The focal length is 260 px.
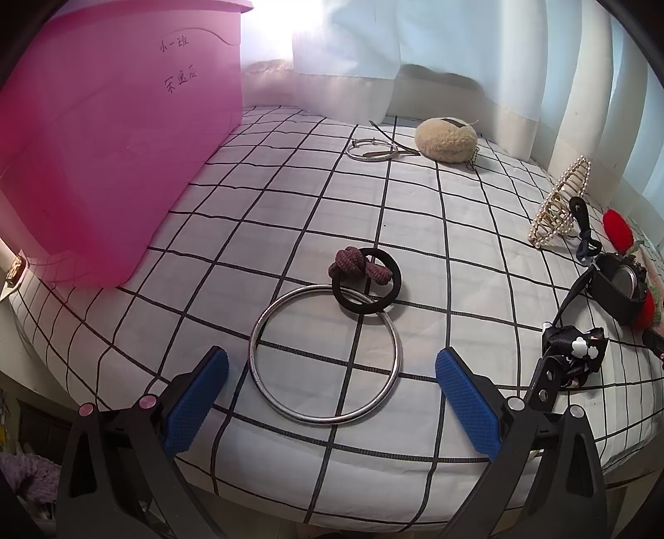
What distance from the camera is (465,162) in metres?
0.23

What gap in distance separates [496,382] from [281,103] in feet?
1.47

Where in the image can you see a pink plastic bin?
[104,144]

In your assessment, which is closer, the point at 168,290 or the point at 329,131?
the point at 168,290

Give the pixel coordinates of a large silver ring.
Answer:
[254,344]

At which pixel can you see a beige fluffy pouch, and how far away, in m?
[446, 138], 0.200 m

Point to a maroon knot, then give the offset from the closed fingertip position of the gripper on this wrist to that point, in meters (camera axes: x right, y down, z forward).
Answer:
[353,267], offset (0.011, -0.040, -0.003)

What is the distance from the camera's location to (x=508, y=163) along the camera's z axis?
0.25 meters

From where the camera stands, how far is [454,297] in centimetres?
13.2

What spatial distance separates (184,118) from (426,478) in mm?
281

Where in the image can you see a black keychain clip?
(569, 357)

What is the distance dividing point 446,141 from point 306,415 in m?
0.25

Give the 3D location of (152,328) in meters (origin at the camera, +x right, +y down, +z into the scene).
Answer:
(-0.103, 0.030, 0.118)

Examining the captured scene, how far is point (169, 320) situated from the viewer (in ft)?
0.40

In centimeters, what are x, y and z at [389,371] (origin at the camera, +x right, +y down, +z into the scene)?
(2.6, 4.3, 10.9)

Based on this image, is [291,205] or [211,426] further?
[291,205]

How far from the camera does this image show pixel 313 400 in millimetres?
101

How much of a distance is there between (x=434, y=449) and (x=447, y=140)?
0.24 meters

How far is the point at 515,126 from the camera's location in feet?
0.75

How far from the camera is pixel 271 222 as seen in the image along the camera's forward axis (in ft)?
0.55

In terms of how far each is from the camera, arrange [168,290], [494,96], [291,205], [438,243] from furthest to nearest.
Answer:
[494,96]
[291,205]
[438,243]
[168,290]

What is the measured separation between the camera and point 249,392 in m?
0.10

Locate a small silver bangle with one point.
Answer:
(374, 150)
